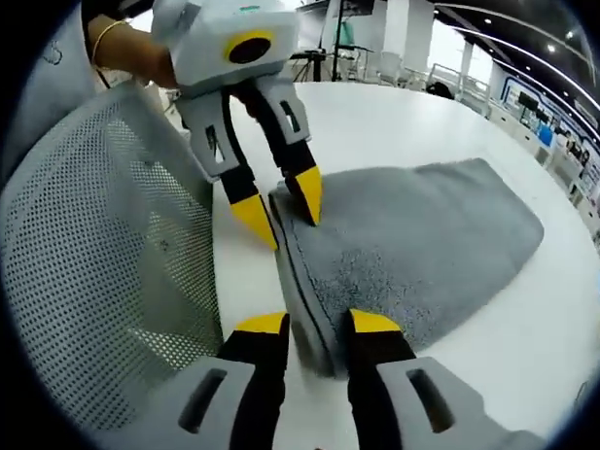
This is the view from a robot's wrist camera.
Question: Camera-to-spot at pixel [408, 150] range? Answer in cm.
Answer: 28.1cm

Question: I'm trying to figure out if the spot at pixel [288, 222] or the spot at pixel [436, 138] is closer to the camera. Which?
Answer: the spot at pixel [288, 222]

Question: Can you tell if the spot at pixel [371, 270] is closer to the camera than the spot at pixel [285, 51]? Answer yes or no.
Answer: no

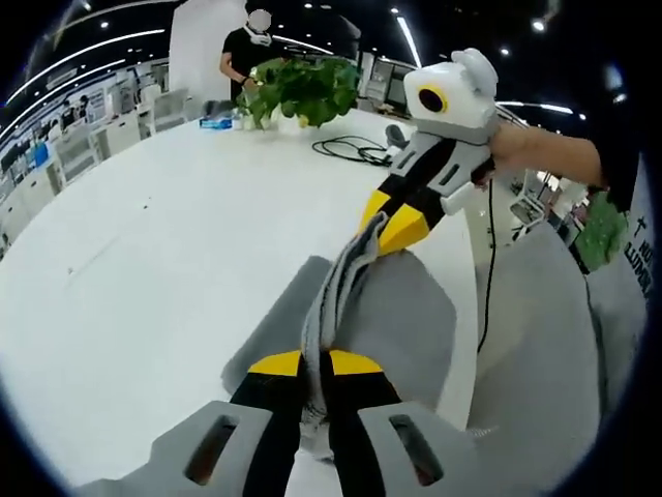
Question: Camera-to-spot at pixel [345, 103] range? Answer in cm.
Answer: 54.7cm

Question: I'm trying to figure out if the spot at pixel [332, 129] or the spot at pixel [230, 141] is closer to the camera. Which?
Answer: the spot at pixel [230, 141]

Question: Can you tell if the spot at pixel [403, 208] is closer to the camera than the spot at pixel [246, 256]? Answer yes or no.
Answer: yes

